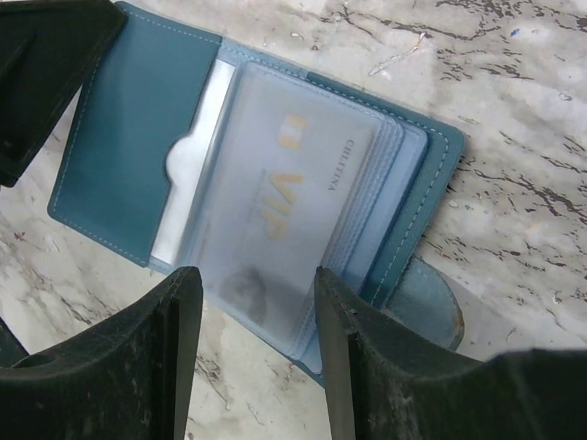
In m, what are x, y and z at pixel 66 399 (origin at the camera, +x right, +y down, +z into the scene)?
(-0.028, 0.022, 0.052)

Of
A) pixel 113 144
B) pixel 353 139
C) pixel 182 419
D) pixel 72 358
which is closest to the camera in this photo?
pixel 72 358

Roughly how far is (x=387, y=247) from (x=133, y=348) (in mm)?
91

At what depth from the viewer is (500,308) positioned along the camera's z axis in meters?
0.13

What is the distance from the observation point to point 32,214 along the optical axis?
0.26 m

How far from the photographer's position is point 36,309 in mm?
275

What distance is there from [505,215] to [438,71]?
0.05 meters

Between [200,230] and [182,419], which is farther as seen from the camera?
[200,230]

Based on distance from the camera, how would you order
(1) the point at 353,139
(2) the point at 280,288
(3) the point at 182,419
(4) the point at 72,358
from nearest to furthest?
(4) the point at 72,358
(3) the point at 182,419
(1) the point at 353,139
(2) the point at 280,288

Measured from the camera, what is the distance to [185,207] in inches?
7.47

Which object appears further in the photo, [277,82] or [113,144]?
[113,144]

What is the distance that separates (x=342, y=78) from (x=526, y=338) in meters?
0.10

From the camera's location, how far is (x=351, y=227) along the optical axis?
151 millimetres

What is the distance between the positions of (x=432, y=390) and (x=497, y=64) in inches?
4.34

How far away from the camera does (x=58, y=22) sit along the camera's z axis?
16.6 centimetres

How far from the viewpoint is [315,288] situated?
0.15 meters

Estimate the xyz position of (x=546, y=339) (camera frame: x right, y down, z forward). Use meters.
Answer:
(0.073, 0.035, 0.129)

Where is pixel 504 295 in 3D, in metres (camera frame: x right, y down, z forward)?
(0.063, 0.023, 0.133)

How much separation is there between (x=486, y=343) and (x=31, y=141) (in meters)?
0.18

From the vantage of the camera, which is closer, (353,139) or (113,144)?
(353,139)

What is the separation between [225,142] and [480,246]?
101mm

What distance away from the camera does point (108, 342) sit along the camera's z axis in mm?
81

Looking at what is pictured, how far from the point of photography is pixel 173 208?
193 millimetres
